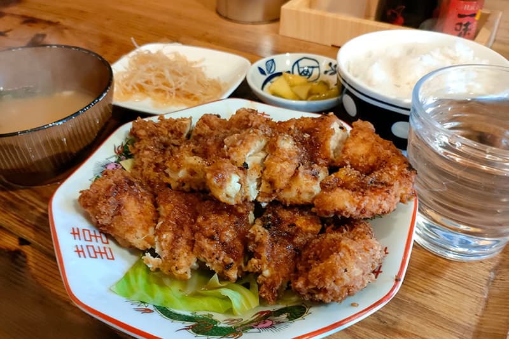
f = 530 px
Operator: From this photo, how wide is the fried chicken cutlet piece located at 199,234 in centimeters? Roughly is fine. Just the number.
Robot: 5
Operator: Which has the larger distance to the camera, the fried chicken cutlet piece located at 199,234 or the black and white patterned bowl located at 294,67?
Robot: black and white patterned bowl
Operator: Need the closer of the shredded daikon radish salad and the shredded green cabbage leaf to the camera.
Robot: shredded green cabbage leaf
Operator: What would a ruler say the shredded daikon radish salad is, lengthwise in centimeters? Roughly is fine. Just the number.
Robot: 10
